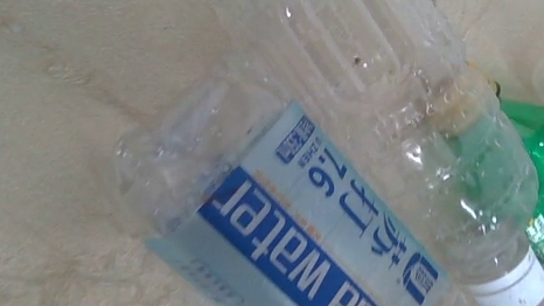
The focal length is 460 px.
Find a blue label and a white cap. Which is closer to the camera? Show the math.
Blue label: pixel (242, 210), depth ≈ 11.1 cm
White cap: pixel (507, 298), depth ≈ 17.5 cm
Depths: 11.1 < 17.5
Closer to the camera: blue label
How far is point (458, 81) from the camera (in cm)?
14.1
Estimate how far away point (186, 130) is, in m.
0.107
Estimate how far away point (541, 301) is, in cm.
18.6
